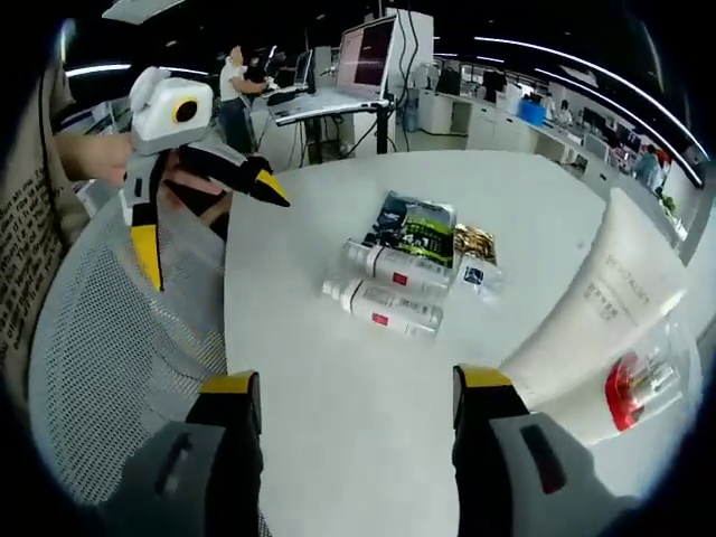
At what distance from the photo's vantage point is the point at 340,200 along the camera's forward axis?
1.241ft

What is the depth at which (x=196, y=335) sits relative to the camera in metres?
0.210

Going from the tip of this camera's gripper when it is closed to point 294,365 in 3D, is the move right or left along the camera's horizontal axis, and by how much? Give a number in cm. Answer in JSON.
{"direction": "left", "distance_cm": 6.7}

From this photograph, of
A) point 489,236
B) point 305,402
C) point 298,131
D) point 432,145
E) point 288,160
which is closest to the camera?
point 305,402

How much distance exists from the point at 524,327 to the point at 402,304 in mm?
150

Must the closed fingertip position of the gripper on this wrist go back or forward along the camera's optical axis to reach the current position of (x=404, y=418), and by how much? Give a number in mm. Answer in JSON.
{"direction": "forward", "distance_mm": 30}

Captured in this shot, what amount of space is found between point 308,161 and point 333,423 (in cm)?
194.1

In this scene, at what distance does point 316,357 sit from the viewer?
0.198m

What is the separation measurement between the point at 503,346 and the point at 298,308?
217 millimetres

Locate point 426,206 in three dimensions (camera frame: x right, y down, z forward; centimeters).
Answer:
(11.3, -9.8, 35.8)

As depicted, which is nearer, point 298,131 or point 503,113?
point 298,131

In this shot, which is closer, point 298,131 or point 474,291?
point 474,291

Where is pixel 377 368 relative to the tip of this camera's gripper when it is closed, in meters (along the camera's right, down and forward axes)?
(0.007, 0.033, 0.063)

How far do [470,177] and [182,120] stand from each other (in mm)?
521

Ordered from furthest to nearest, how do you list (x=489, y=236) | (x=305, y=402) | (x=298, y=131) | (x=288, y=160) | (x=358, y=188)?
(x=288, y=160)
(x=298, y=131)
(x=358, y=188)
(x=489, y=236)
(x=305, y=402)

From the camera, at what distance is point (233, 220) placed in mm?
353

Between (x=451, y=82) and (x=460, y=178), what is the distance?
3.270 m

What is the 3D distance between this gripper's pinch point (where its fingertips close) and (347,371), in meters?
0.073

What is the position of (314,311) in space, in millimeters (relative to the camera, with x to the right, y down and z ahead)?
(-42, 45, 233)

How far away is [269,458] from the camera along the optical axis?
13.2 centimetres

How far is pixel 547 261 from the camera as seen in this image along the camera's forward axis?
10.81 inches

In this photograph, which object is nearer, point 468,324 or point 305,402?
point 305,402

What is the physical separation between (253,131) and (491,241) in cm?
179.2

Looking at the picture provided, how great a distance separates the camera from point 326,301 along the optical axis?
24.1cm

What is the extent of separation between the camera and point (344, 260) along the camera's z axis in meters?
0.283

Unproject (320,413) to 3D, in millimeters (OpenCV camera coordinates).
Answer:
(-29, 119, 163)

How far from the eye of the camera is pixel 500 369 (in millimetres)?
144
